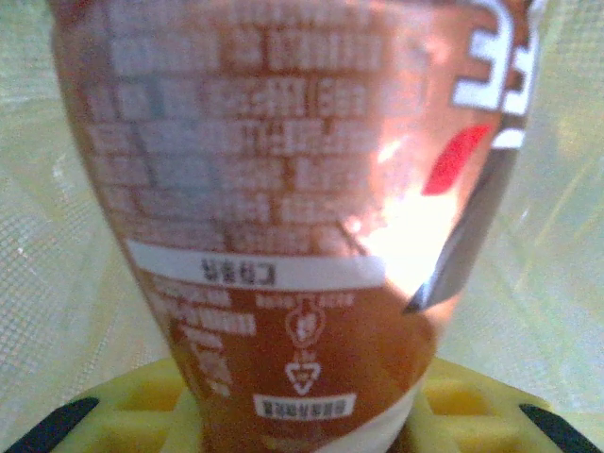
Tell me whether the surface at (120, 115) is closer to the camera than the surface at (539, 183).
A) No B) Yes

B

does the surface at (155, 74) exceed 2 cm in distance from the camera
A) Yes B) No

A

41 cm — is the surface at (111, 319) closer than that to the camera?
A) No B) Yes

B

Tell me the distance between the surface at (92, 206) and the surface at (155, 74).
A) 32.8 cm B) 18.7 cm

B

How much distance separates the camera from the surface at (61, 136)?
A) 30.6 cm B) 16.5 cm

B

So how far is the surface at (167, 181) from the surface at (120, 115)?

0.9 cm.

How far apart are the surface at (111, 319) and the surface at (61, 136) in real space, point to point?
A) 18.7 cm B) 10.0 cm C) 5.3 cm

B

the depth at the surface at (92, 206)?
A) 4.9 cm B) 19.9 cm C) 9.8 cm D) 40.1 cm

B

